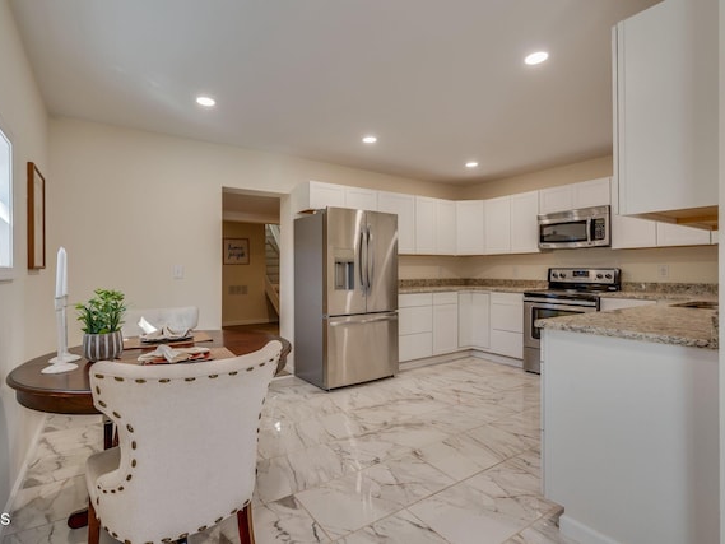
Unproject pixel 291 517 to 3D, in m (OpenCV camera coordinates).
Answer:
(-0.34, 1.16, 1.78)

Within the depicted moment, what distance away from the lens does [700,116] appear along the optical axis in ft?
4.48

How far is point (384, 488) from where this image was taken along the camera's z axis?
2027mm

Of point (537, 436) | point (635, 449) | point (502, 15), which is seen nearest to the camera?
point (635, 449)

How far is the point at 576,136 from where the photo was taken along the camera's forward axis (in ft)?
11.9

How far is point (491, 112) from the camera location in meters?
3.07

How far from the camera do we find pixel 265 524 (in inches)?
67.8

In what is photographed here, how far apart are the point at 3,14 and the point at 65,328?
58.1 inches

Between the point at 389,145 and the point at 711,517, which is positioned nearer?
the point at 711,517

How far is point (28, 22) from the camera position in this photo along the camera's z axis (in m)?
1.89

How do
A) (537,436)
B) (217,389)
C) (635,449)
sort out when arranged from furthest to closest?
(537,436) → (635,449) → (217,389)

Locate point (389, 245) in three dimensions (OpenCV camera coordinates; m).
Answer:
(0.28, -0.29, 4.07)

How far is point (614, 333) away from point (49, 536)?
254cm

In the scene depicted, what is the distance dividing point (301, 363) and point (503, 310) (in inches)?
98.3

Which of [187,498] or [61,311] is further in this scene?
[61,311]

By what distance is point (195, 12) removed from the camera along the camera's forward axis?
5.97 ft

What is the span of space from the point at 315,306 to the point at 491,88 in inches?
92.9

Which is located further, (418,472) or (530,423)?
(530,423)

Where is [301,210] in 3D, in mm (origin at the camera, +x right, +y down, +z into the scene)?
(-654, -652, 4015)

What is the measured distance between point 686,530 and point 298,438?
2.01 metres

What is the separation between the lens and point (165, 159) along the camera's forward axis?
11.3 feet

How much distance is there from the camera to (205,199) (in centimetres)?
365

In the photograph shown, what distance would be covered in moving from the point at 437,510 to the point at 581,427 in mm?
780
